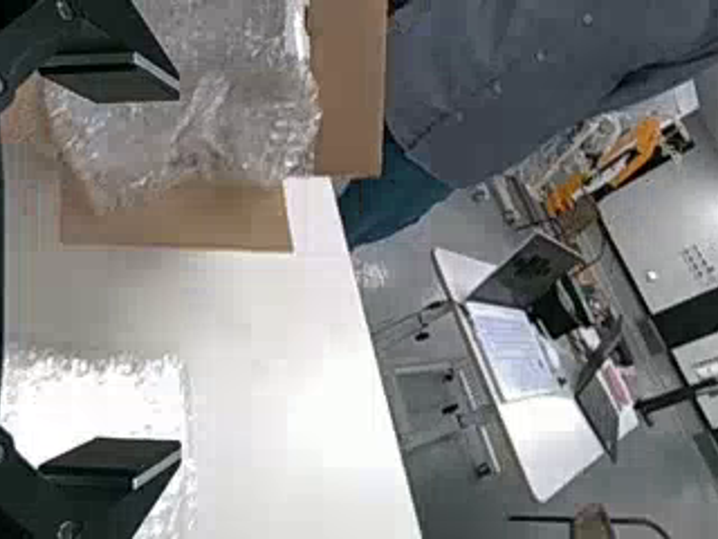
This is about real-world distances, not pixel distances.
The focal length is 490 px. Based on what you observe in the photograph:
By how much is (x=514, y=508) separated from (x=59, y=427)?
233.6cm

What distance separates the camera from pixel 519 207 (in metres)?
4.877

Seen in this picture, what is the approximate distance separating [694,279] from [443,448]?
26.334ft

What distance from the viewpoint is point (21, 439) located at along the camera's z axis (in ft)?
0.907

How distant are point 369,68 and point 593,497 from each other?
12.169 ft

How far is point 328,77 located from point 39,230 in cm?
23.6

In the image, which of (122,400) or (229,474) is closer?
(122,400)

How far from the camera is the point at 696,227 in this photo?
312.67 inches

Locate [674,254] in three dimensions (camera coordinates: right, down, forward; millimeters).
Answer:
(5629, -261, 8117)

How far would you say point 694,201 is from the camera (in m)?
8.019

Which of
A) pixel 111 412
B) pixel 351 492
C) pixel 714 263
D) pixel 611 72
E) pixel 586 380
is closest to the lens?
pixel 111 412

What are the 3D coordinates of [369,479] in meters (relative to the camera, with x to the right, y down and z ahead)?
(0.011, 0.205, 0.478)

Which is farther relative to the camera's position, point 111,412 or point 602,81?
point 602,81

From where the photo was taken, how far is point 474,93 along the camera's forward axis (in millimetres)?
828

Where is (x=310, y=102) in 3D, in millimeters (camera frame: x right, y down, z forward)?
(-34, -122, 360)

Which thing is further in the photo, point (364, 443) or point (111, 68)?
point (364, 443)

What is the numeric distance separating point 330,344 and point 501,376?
0.637 meters

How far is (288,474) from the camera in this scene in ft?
1.365

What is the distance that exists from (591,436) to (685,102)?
7210mm

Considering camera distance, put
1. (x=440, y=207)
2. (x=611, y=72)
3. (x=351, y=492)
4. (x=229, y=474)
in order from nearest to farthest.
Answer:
(x=229, y=474) → (x=351, y=492) → (x=611, y=72) → (x=440, y=207)

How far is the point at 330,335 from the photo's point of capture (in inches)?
21.36

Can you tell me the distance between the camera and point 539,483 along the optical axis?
0.956 meters

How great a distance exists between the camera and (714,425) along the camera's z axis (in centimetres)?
747.4
